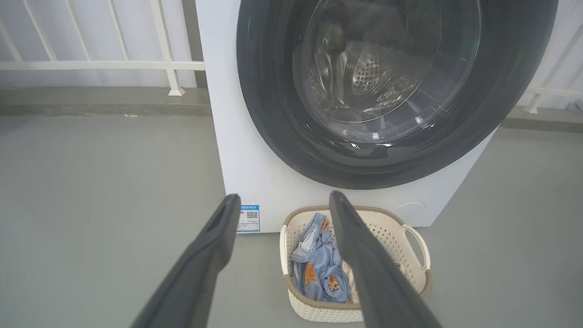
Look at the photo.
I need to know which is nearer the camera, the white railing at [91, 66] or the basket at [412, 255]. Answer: The basket
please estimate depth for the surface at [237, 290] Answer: Approx. 0.487 metres
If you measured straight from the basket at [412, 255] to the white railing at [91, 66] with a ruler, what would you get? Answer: Approx. 1.340 metres
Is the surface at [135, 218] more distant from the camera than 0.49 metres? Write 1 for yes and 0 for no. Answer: 1
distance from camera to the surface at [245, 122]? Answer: Approx. 0.392 metres
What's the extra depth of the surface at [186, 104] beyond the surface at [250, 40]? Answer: Approx. 0.678 metres
